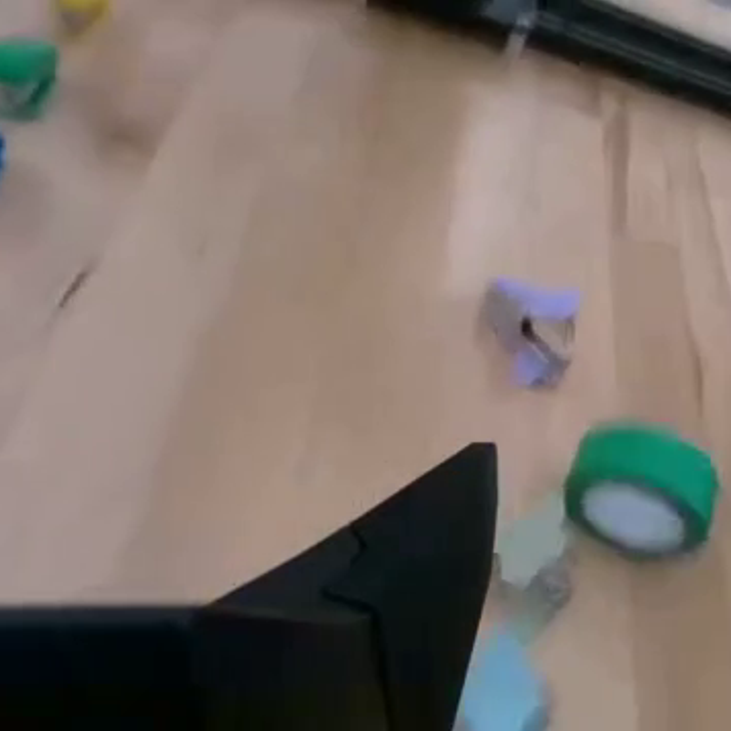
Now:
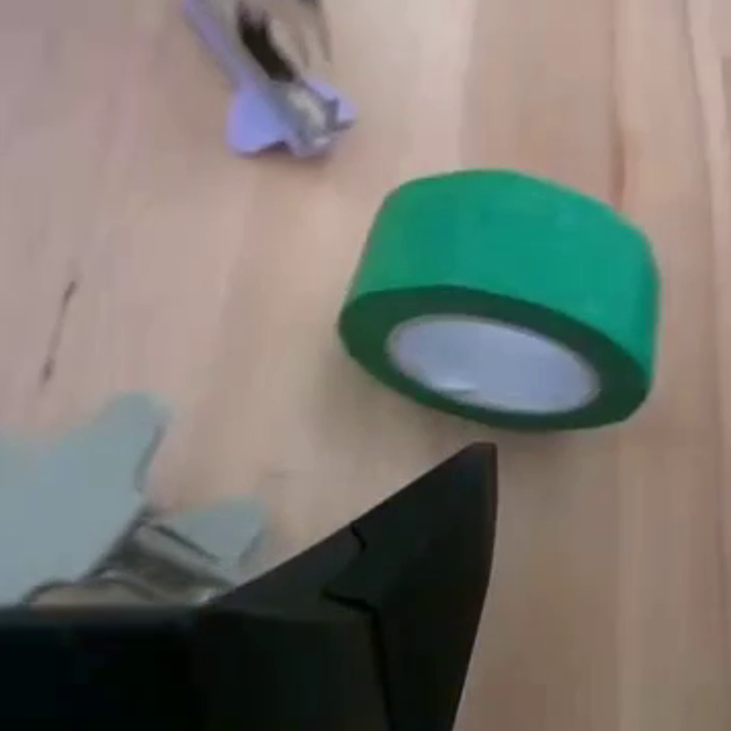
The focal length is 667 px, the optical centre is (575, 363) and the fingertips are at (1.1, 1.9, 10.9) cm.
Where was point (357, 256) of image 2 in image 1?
[574, 452]
